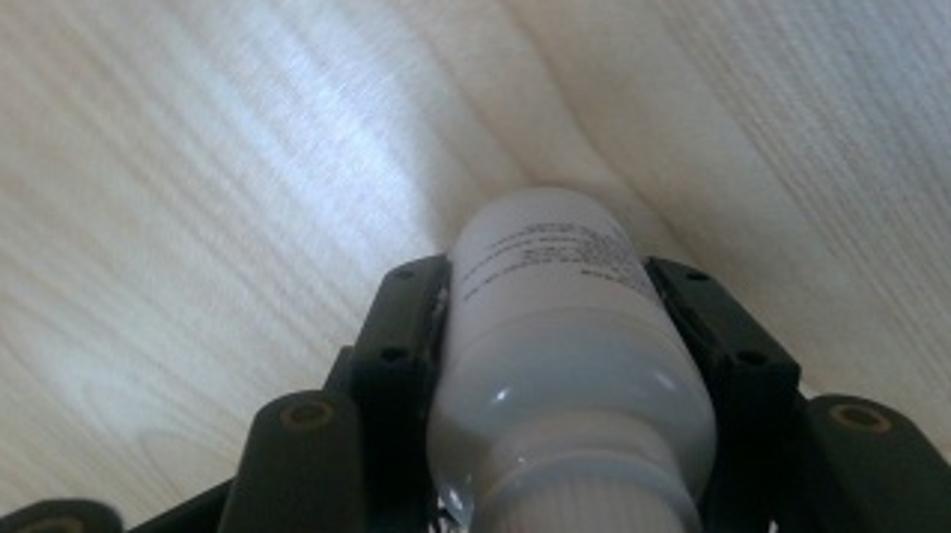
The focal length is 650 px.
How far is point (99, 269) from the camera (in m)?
0.124
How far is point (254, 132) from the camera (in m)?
0.111
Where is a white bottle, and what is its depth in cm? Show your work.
Pixel: (570, 373)
Endpoints: (433, 413), (713, 413)
Apparent size = 713 − 433 = 280 px
True size ≈ 3.1 cm
Depth = focal length × true size / apparent size = 650 × 3.1 / 280 = 7.2 cm
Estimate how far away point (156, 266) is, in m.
0.123
